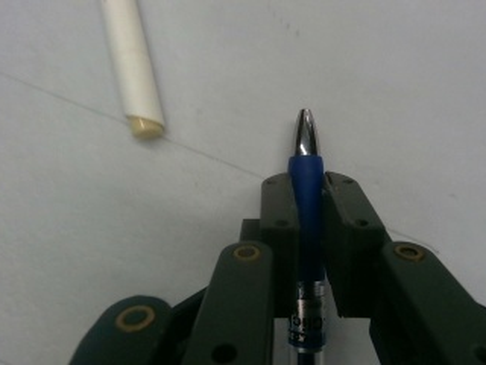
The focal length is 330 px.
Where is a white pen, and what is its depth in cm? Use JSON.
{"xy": [125, 31], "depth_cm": 11.4}
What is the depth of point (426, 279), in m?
0.063
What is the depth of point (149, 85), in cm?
11.3
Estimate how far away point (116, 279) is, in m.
0.115
